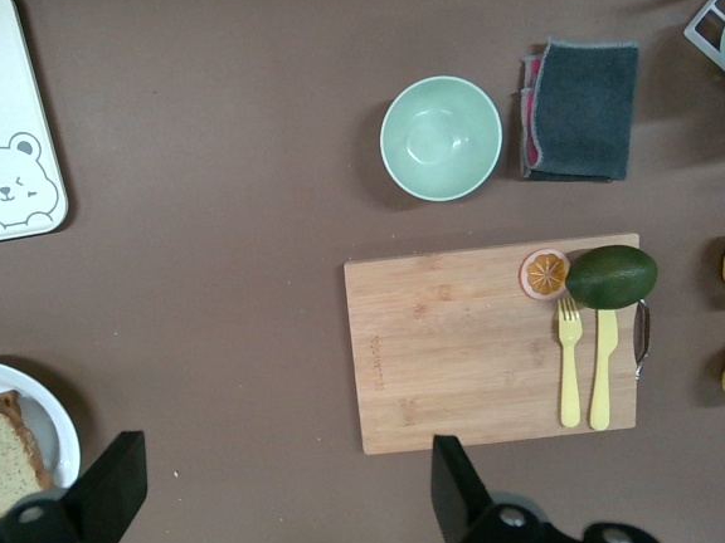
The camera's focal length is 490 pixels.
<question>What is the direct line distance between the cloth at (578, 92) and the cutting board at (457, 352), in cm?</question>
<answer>They're about 30.7 cm apart.</answer>
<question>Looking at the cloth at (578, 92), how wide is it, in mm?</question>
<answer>roughly 116 mm</answer>
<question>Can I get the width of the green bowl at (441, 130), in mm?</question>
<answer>roughly 119 mm</answer>
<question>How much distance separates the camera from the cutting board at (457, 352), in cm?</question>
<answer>It's roughly 56.2 cm from the lens.</answer>
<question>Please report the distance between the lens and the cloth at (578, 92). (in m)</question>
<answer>Close to 0.500 m.</answer>
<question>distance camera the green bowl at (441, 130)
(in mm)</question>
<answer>About 515 mm from the camera.</answer>
